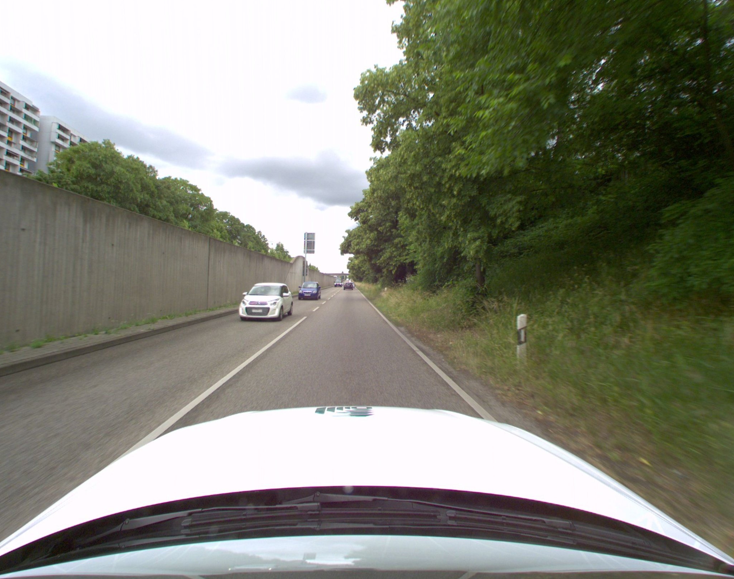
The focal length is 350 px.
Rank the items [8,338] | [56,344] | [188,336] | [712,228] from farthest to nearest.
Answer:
[188,336] > [56,344] > [8,338] > [712,228]

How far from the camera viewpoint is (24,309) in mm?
6363

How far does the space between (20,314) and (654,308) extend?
38.1ft

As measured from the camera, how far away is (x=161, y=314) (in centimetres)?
1143

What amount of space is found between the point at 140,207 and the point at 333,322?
52695 mm

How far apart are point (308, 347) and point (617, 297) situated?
617cm

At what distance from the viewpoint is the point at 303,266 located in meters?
46.0

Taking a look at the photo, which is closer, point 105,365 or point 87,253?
point 105,365

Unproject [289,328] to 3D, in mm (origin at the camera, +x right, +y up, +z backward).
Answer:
(-2580, -1242, -11231)

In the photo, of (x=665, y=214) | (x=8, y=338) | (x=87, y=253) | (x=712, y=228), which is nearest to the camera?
(x=712, y=228)

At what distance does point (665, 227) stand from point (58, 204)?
38.4 feet

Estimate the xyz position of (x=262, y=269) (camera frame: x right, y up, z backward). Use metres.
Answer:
(-7.68, 1.43, -24.63)

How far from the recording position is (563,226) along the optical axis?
15.9 meters

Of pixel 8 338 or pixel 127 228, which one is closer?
pixel 8 338

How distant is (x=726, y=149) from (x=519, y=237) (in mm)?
9466

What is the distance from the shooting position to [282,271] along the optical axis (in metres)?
31.9

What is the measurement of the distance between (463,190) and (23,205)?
30.6ft

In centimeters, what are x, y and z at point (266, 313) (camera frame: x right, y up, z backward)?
(-405, -92, -1354)

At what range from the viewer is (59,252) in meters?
7.10

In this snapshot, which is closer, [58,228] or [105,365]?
[105,365]

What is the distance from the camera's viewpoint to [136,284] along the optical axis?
9881 mm

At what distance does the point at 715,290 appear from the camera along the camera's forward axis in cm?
582

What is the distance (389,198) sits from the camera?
11563 mm
